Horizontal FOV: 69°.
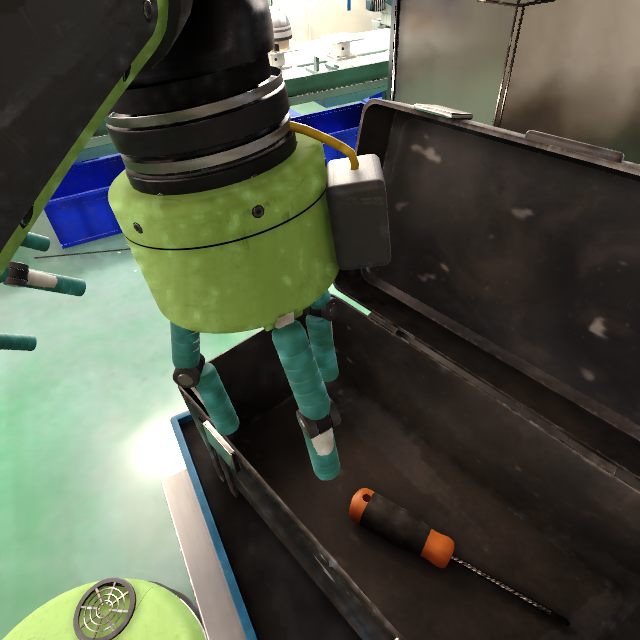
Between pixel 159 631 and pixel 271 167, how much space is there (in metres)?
1.196

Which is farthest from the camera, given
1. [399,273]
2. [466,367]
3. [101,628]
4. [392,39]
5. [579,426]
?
[392,39]

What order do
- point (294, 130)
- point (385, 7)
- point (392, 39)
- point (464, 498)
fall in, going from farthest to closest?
point (385, 7), point (392, 39), point (464, 498), point (294, 130)

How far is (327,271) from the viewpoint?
0.599 ft

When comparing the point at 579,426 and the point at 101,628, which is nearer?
the point at 579,426

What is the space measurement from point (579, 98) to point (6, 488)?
215.8cm

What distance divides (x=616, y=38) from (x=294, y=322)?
1.481 metres

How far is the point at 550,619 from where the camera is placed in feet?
1.284

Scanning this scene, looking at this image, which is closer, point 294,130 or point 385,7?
point 294,130

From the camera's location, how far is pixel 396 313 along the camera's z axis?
51.0 cm

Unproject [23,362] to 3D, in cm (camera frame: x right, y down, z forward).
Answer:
(-129.9, 18.6, 202.0)

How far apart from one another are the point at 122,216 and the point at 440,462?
445mm

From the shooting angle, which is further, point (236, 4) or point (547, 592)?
point (547, 592)

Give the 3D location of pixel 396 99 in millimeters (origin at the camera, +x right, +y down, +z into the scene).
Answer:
(246, -708, 1480)

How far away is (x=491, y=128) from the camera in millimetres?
372

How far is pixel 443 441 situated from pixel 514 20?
0.998 meters

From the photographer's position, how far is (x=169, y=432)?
1.711 m

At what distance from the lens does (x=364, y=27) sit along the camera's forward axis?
17.910 feet

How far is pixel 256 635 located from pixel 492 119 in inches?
47.36

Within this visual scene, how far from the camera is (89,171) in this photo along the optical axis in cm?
293.9

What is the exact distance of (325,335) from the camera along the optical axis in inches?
10.50

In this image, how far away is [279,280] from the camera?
166mm

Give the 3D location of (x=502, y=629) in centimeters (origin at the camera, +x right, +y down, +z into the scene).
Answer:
(15.3, 26.0, 38.7)
